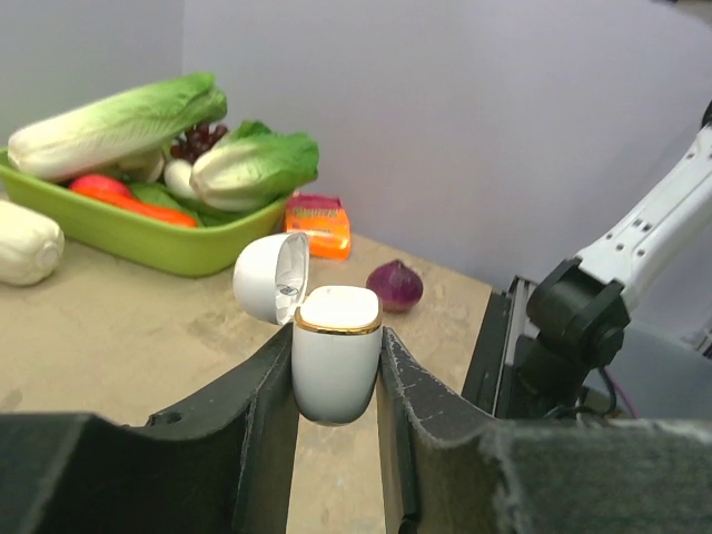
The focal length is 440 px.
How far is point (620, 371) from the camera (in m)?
0.565
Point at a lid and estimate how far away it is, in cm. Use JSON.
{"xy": [270, 275], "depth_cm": 10.2}
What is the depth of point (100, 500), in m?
0.036
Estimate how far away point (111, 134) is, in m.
0.559
